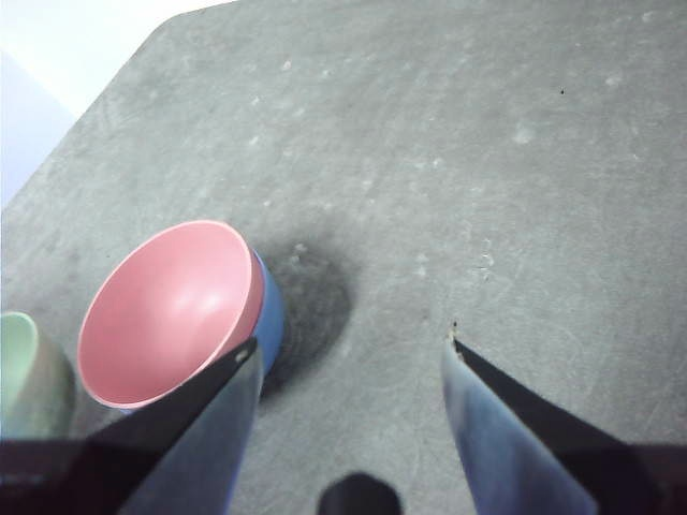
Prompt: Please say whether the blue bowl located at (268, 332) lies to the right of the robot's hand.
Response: No.

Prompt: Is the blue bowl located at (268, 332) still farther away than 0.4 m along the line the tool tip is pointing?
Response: No.

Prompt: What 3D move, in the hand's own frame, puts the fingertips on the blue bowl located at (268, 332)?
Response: 0.059 m left / 0.104 m down / 0.189 m forward.

